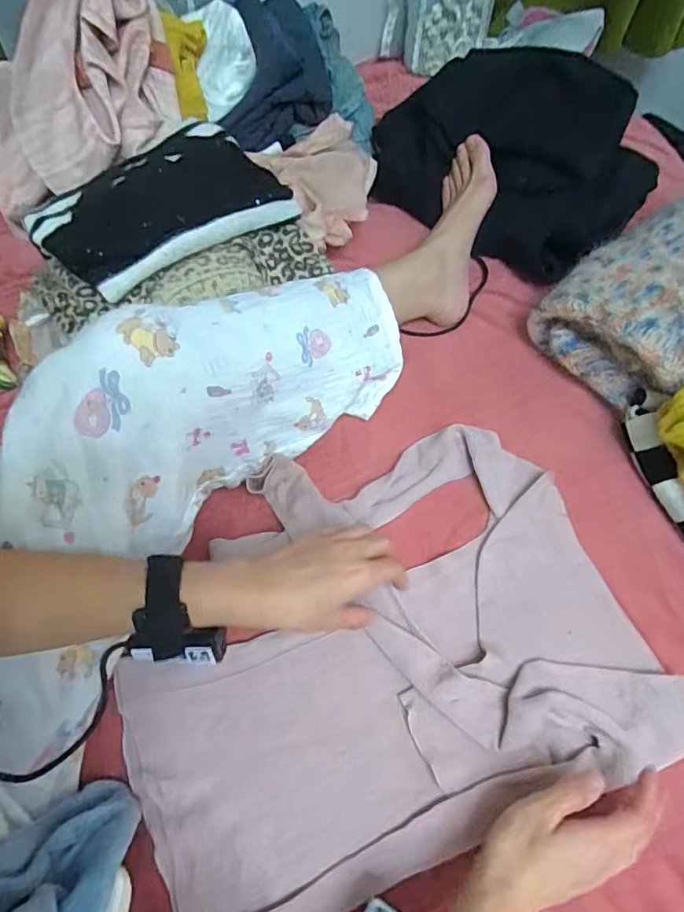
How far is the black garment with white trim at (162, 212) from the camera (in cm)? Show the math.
Edge pixels: (55, 259), (259, 165)
True size ≈ 22.7 cm
Size in the image = √((259 − 55)² + (259 − 165)²) = 225 px
Focal length ≈ 510 px
Depth = focal length × true size / size in the image = 510 × 22.7 / 225 = 51.5 cm
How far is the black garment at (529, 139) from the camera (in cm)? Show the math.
Edge pixels: (376, 173), (658, 173)
True size ≈ 36.7 cm
Size in the image = 658 − 376 = 282 px
Depth = focal length × true size / size in the image = 510 × 36.7 / 282 = 66.4 cm
